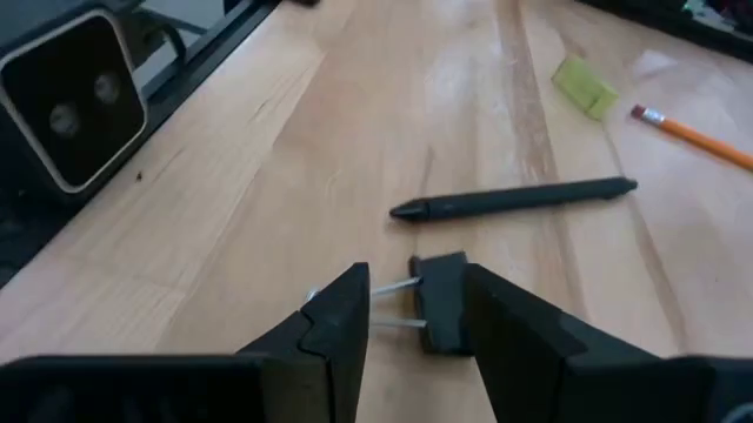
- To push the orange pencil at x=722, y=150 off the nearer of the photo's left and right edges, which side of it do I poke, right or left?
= left
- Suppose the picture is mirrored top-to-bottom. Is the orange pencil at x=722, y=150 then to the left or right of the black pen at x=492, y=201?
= right
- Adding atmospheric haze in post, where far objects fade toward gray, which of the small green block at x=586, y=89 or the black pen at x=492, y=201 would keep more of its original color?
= the black pen
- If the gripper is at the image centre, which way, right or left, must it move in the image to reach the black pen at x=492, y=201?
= right
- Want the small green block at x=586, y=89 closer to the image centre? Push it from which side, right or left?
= right
